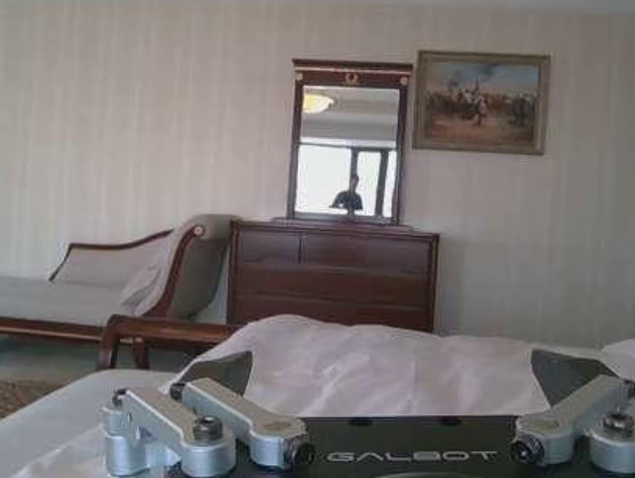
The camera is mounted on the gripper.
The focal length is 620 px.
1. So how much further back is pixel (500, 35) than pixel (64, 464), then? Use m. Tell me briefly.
Pixel (500, 35) sits 2.78 metres further back.
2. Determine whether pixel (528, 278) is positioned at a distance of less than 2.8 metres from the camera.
nope
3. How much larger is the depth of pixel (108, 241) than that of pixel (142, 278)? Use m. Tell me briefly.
That's about 0.60 metres.
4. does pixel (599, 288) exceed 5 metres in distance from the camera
nope
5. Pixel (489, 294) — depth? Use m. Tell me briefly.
Roughly 3.63 metres.
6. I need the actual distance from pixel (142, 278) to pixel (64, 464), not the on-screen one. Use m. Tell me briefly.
approx 2.64 metres
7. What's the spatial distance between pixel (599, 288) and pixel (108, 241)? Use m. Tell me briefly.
The distance is about 3.01 metres.
